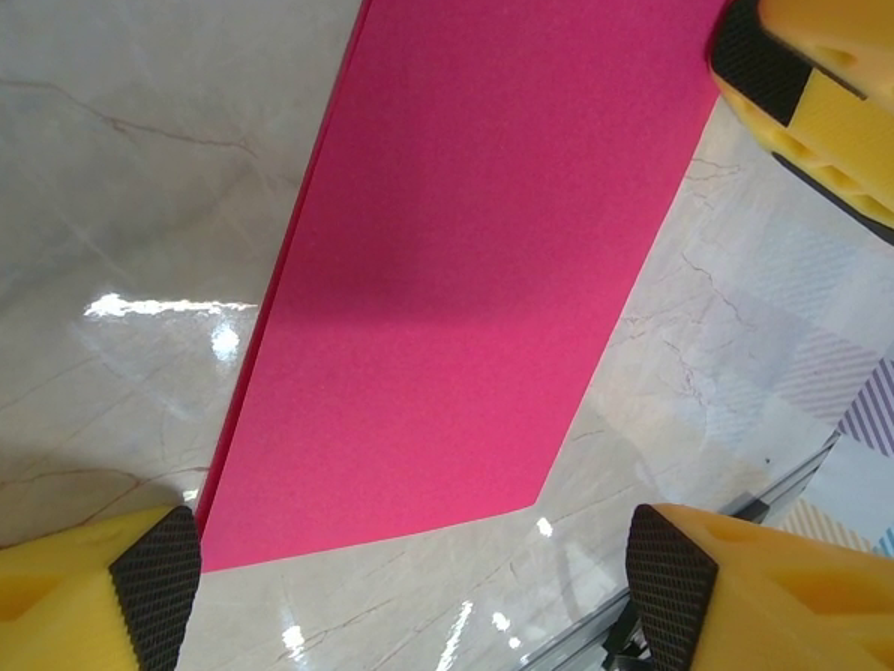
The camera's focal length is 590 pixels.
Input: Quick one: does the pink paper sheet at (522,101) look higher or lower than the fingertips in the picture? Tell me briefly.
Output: In the picture, the pink paper sheet at (522,101) appears higher than the fingertips.
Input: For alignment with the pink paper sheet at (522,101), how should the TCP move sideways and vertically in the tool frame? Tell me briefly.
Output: Approximately 1.8 centimetres right and 6.1 centimetres up.
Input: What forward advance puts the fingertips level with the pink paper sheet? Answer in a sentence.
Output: It's 3.3 centimetres.
